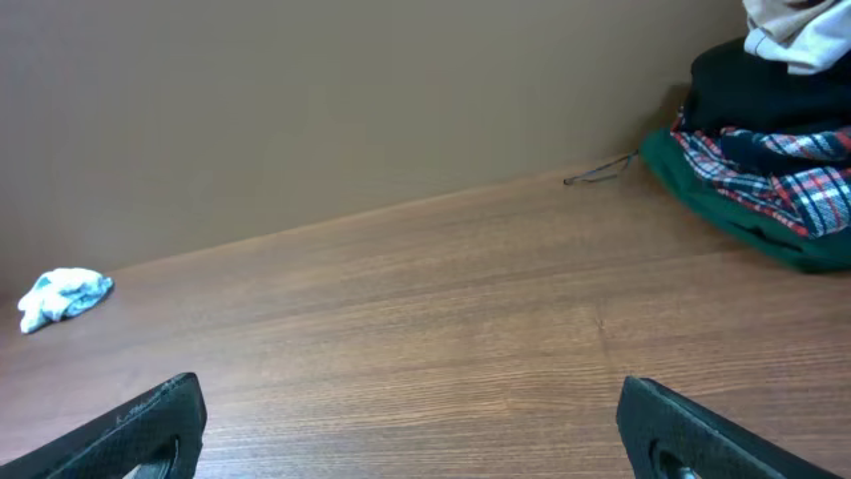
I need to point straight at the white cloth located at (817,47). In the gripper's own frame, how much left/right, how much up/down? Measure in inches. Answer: The gripper should go 10.8 in to the right and 2.7 in up.
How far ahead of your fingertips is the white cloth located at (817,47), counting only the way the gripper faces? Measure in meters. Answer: Around 0.257 m to go.
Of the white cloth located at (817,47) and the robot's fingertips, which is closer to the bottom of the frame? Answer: The robot's fingertips are closer to the bottom edge than the white cloth located at (817,47).
